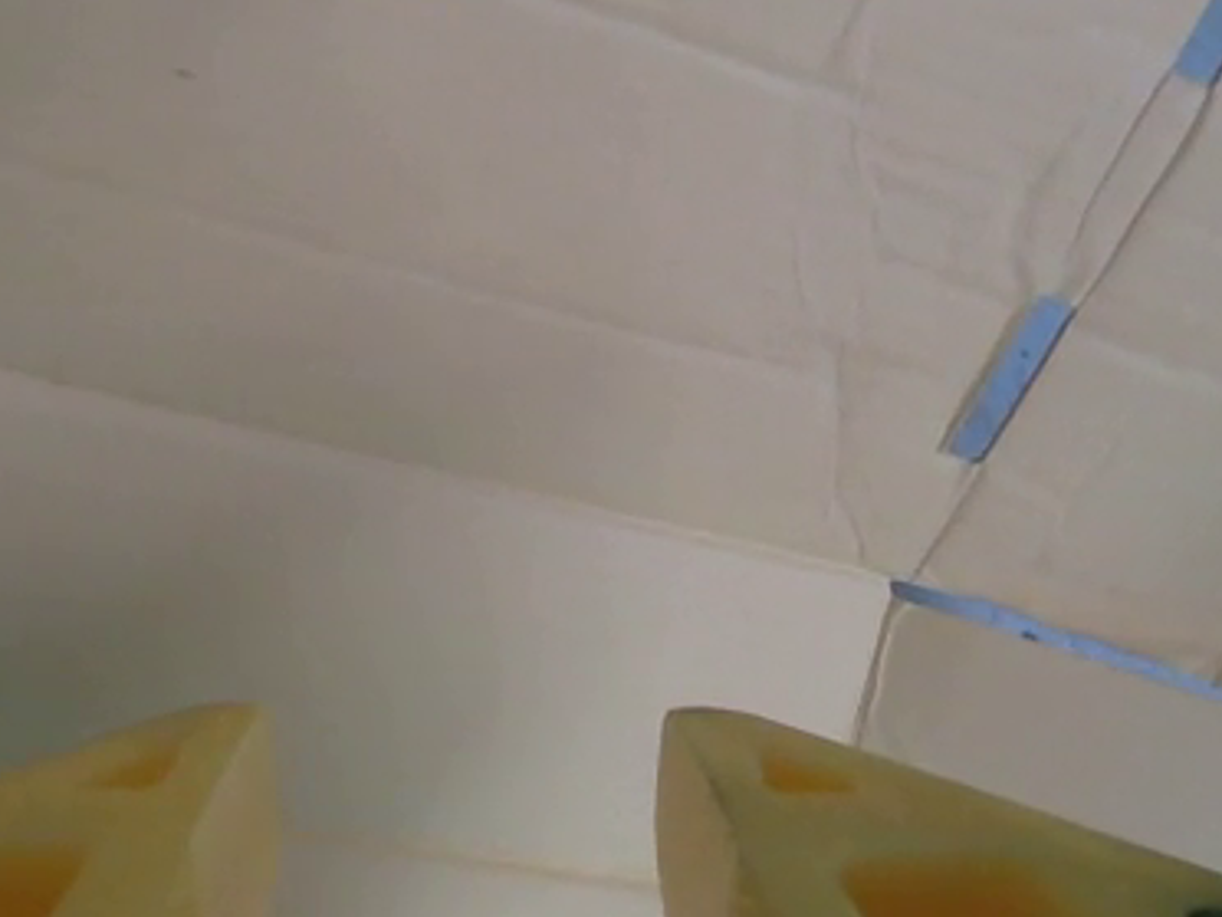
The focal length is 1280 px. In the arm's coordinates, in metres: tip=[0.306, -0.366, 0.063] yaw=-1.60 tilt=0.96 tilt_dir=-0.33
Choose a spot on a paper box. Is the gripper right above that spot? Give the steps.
Paper box: pixel (385, 146)
Spot straight below the gripper: (294, 803)
Gap right in the image ≈ -0.006 m (measured parallel to the ground, though from here the point appears right of the landing spot)
Gap up in the image ≈ 0.054 m
Image right, in the arm's axes = (cos(yaw), sin(yaw)) = (cos(-1.60), sin(-1.60)) = (-0.029, -1.000)
Image up, in the arm's axes = (-sin(yaw), cos(yaw)) = (1.000, -0.029)
Move = gap right × image right + gap up × image up = -0.006 × (-0.029, -1.000) + 0.054 × (1.000, -0.029) = (0.054, 0.004) m
New position = tip + move = (0.306, -0.366) + (0.054, 0.004) = (0.360, -0.362) m
Distance to move = √(0.054² + 0.004²) = 0.054 m
Lined up (within 0.02 m)? 0.054 ≥ 0.02, so no
